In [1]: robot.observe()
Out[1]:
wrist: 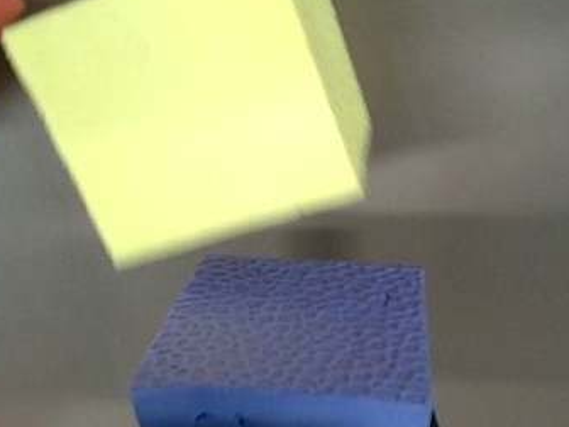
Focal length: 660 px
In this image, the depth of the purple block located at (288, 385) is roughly 4.8 in.
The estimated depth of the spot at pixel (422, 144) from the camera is 8.0 in.
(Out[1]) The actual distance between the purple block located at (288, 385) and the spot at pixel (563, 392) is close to 6.1 in.
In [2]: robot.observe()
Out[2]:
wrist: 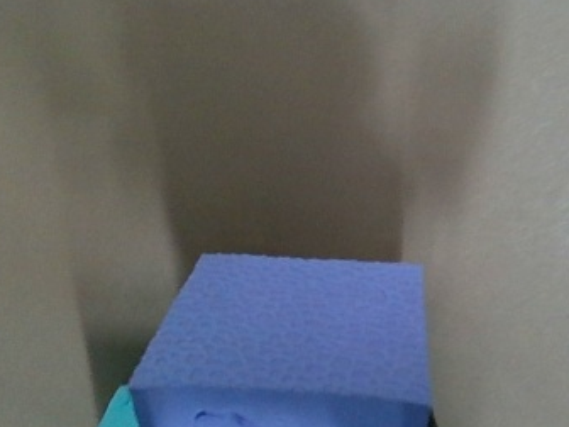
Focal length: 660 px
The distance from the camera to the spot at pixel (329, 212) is 7.7 in.
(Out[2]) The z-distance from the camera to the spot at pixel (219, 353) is 5.3 in.
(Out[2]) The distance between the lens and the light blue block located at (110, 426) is 6.6 in.
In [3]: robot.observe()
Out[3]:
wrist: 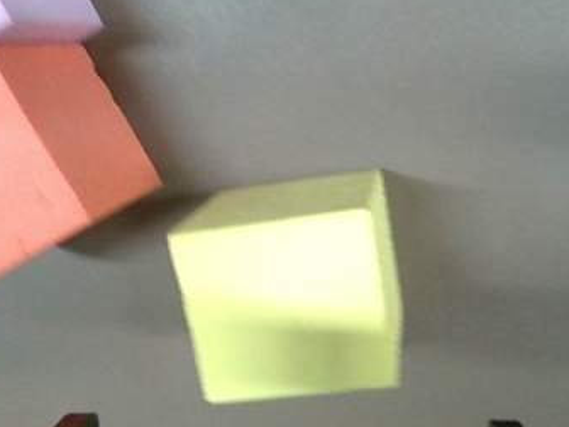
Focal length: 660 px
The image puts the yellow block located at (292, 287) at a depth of 8.0 in.
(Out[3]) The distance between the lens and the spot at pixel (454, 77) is 9.2 in.
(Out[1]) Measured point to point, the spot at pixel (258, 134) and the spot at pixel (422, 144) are 3.0 in apart.
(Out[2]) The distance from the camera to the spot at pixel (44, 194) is 8.6 in.
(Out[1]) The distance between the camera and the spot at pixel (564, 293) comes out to 8.5 in.
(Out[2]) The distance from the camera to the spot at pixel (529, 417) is 8.0 in.
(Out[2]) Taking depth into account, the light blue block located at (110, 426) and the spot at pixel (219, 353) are 2.0 in apart.
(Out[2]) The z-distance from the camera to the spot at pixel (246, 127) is 7.6 in.
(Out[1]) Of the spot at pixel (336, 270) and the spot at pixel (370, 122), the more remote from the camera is the spot at pixel (370, 122).
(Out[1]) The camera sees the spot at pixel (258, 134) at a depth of 5.8 in.
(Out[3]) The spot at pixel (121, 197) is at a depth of 9.2 in.
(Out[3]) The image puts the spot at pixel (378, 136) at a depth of 9.7 in.
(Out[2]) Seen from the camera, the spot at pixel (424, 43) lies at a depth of 6.8 in.
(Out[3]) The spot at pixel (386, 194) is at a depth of 9.9 in.
